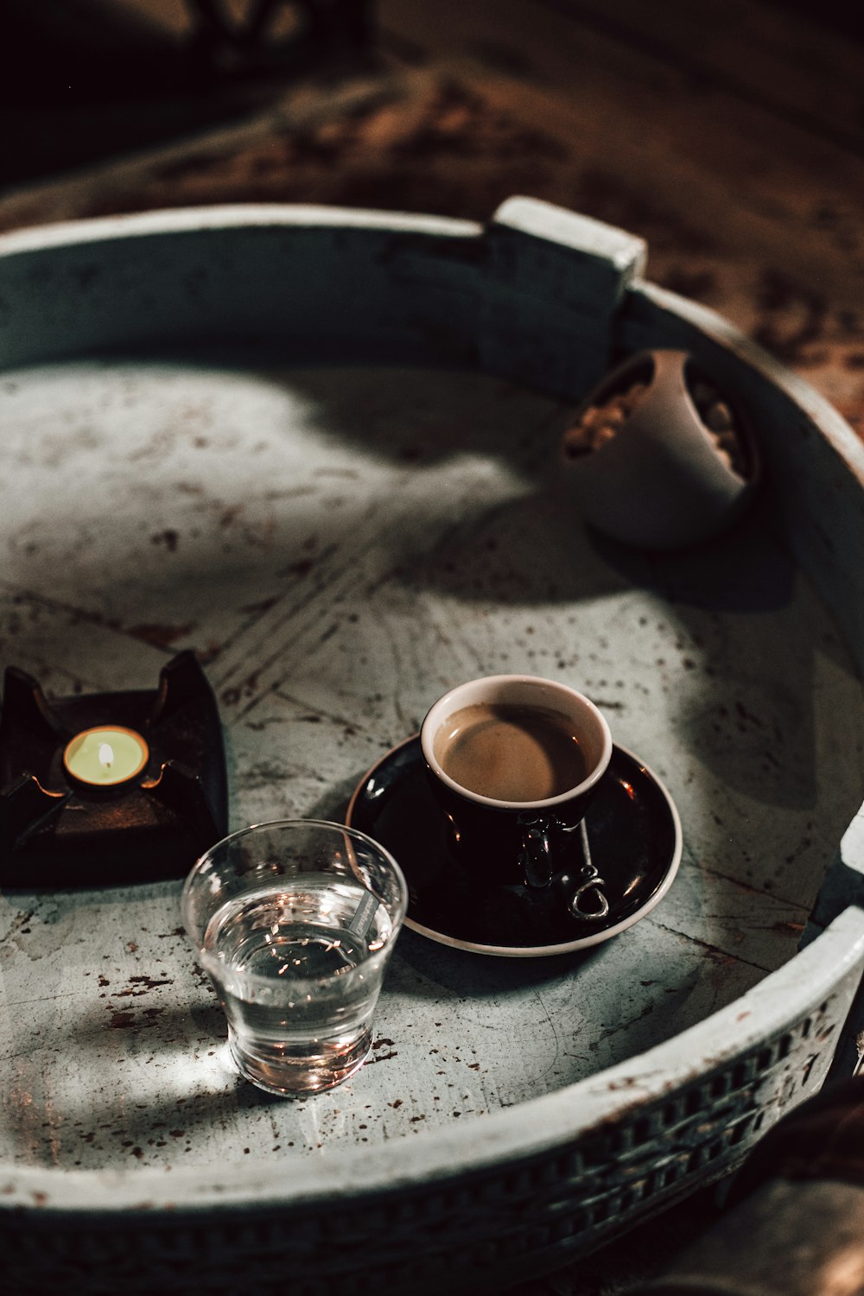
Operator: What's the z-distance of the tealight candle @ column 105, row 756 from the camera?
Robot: about 810 millimetres
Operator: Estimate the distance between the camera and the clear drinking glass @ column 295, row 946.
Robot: about 760 millimetres
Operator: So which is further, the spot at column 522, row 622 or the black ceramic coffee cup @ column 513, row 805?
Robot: the spot at column 522, row 622
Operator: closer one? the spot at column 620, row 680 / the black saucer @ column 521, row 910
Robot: the black saucer @ column 521, row 910
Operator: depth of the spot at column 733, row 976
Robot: about 770 millimetres
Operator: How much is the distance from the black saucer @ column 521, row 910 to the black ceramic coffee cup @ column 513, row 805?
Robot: about 54 millimetres
